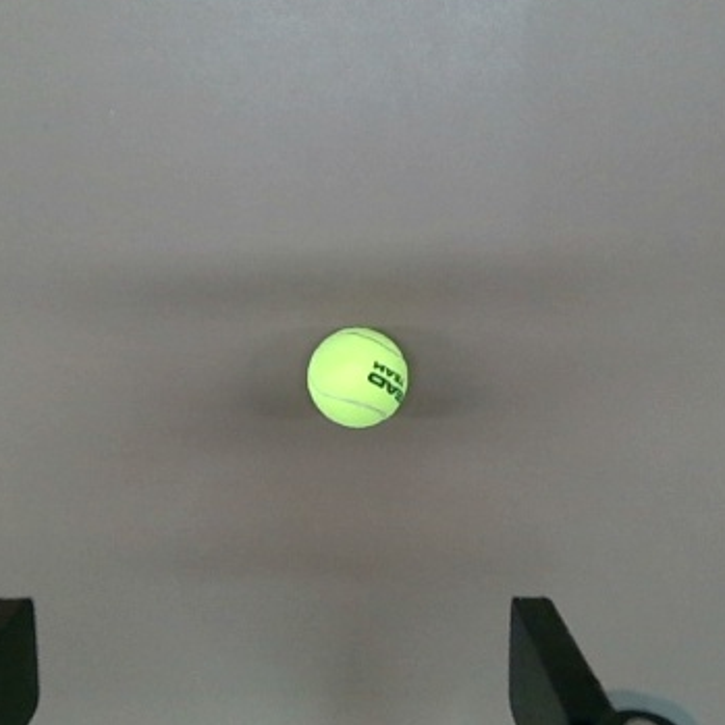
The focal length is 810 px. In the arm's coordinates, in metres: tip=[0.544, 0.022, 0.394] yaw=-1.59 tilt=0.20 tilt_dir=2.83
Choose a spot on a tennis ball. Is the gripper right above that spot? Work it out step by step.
Tennis ball: pixel (358, 368)
Spot straight below the gripper: (341, 252)
Offset right in the picture ~ 0.011 m
Offset up in the picture ~ -0.058 m
Picture right, in the arm's axes = (cos(yaw), sin(yaw)) = (cos(-1.59), sin(-1.59)) = (-0.019, -1.000)
Picture up, in the arm's axes = (-sin(yaw), cos(yaw)) = (1.000, -0.019)
Move = offset right * picture right + offset up * picture up = 0.011 * (-0.019, -1.000) + (-0.058) * (1.000, -0.019) = (-0.058, -0.010) m
New position = tip + move = (0.544, 0.022) + (-0.058, -0.010) = (0.486, 0.012) m
Distance to move = sqrt((-0.058)**2 + (-0.010)**2) = 0.059 m
Lined up (within 0.02 m)? 0.059 >= 0.02, so no
